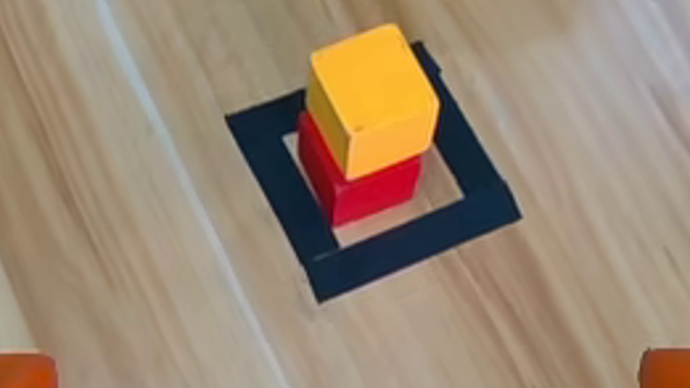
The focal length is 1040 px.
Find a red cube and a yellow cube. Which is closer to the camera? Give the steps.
Red cube: at (350, 201), depth: about 44.8 cm
Yellow cube: at (374, 104), depth: about 40.1 cm
Depths: 40.1 < 44.8
Answer: yellow cube
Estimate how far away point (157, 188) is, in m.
0.47
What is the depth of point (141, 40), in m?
0.50
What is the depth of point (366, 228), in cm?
46.9
